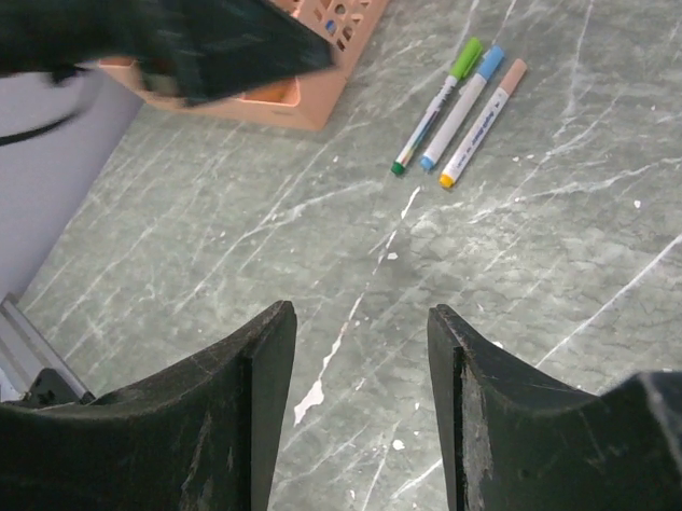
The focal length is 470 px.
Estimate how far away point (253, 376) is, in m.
0.101
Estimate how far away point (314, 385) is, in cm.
36.6
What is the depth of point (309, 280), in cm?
40.8
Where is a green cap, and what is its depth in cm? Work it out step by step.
Position in the image: (470, 54)
Edges: (456, 78), (479, 40)
Span in the image = √((479 - 456)² + (78 - 40)²) = 44 px
Actual span ≈ 4.0 cm
Depth = focal length · actual span / span in the image = 470 · 4.0 / 44 = 42.7 cm
